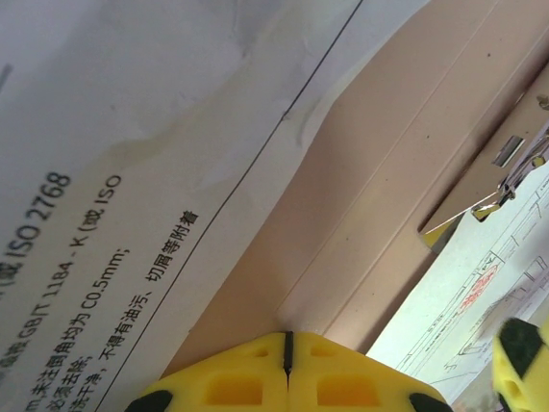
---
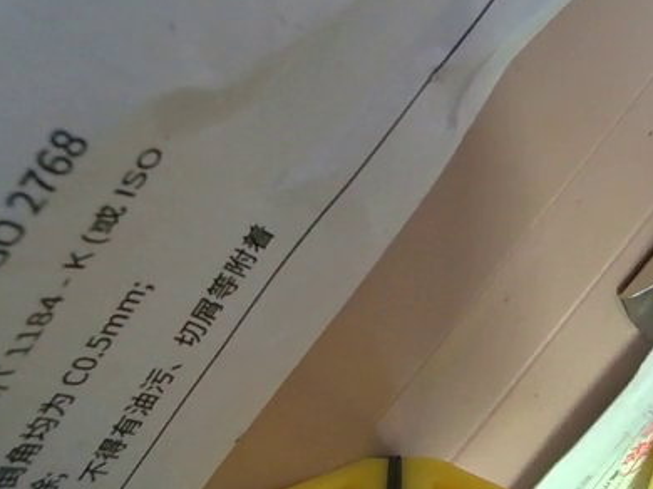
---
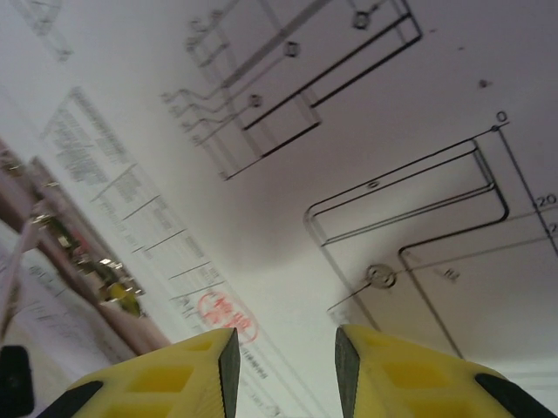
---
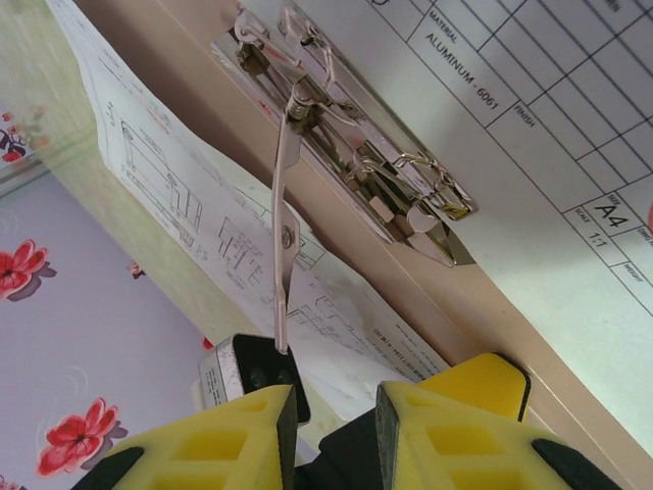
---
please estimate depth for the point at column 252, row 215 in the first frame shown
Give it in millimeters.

67 mm

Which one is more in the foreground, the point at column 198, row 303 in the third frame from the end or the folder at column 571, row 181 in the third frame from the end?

the point at column 198, row 303 in the third frame from the end

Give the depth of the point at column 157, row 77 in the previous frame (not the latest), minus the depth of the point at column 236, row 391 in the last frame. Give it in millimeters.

-72 mm

